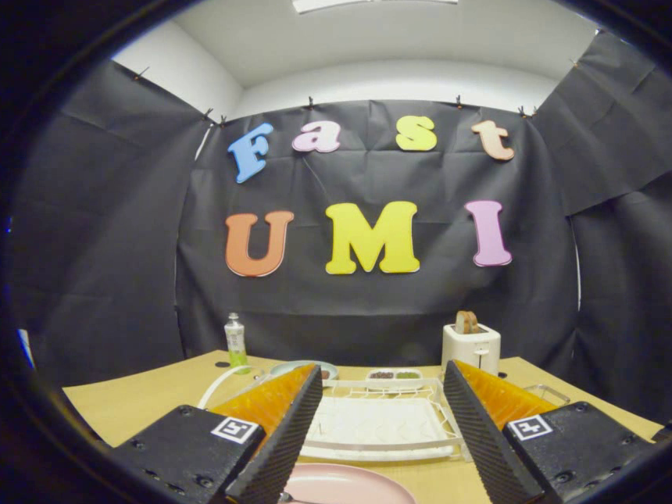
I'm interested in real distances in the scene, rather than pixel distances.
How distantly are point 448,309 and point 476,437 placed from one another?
823mm

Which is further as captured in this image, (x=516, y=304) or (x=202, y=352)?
(x=202, y=352)

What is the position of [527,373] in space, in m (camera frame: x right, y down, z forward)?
(0.479, 0.362, 0.430)

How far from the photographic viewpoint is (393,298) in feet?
2.763

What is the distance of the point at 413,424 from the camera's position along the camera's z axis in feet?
1.053

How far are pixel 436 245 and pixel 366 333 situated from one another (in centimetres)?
44.1

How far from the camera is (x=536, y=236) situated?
2.526ft

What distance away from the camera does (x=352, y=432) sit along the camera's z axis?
313mm

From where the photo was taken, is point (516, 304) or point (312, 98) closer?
point (516, 304)

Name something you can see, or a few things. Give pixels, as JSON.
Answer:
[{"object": "wooden table", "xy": [134, 402]}, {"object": "white wire dish rack", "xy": [380, 425]}]

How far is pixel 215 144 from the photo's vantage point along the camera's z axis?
1095 mm

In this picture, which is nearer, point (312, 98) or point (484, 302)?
point (484, 302)

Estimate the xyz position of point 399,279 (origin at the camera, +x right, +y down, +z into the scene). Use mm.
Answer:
(221, 109, 855)

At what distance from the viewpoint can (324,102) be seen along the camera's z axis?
43.52 inches

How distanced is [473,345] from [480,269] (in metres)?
0.446

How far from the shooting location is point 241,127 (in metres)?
1.120

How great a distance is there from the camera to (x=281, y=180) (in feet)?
3.323

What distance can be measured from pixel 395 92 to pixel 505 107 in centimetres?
63.3
